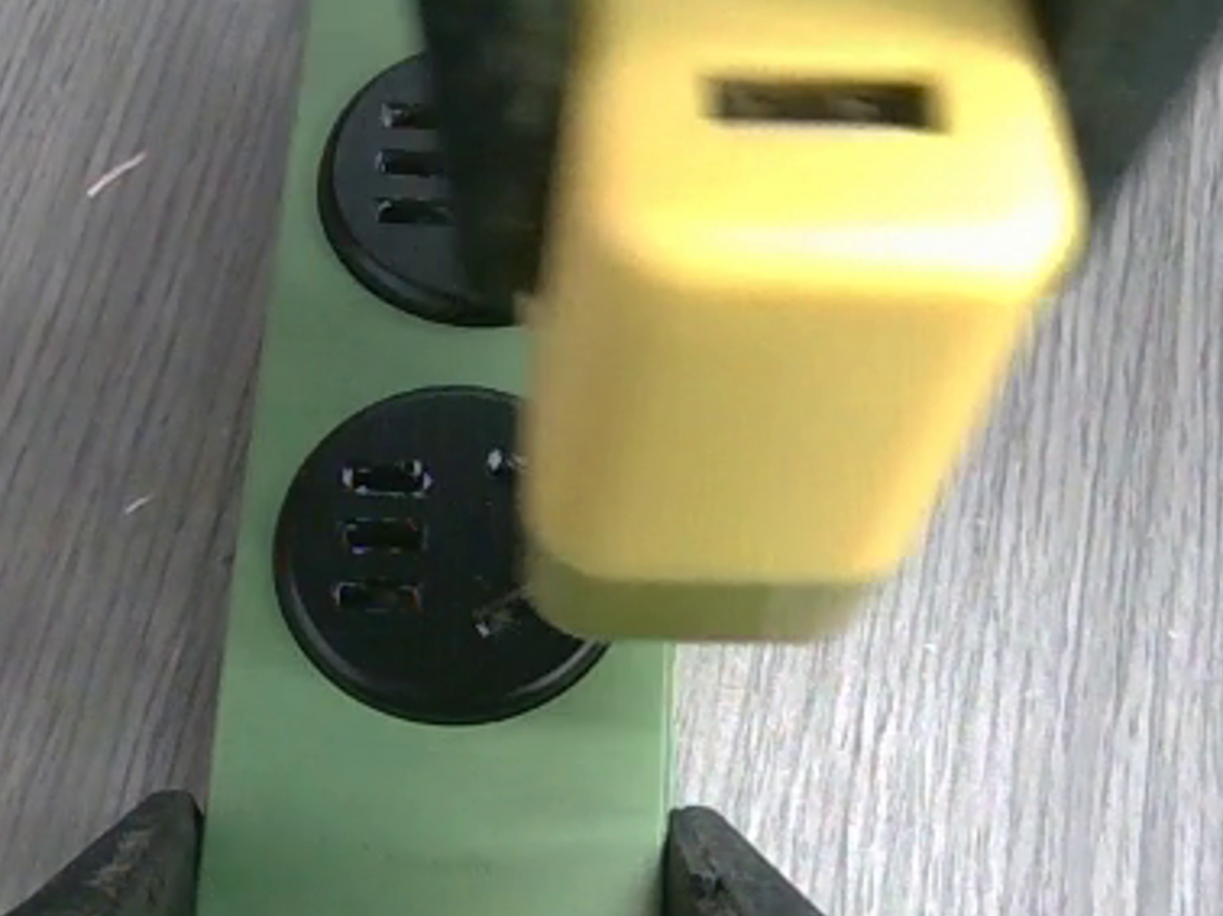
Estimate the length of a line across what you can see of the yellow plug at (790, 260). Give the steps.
True size ≈ 2.6 cm
Edge pixels: (545, 260), (1069, 260)
Size in the image = 1069 - 545 = 524 px
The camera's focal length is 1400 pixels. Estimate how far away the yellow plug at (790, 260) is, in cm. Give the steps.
Depth = focal length × true size / size in the image = 1400 × 2.6 / 524 = 6.9 cm
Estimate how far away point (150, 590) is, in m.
0.171
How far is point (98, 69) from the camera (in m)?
0.193
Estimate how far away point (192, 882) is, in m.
0.132
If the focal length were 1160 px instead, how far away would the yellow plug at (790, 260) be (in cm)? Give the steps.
Depth = focal length × true size / size in the image = 1160 × 2.6 / 524 = 5.8 cm
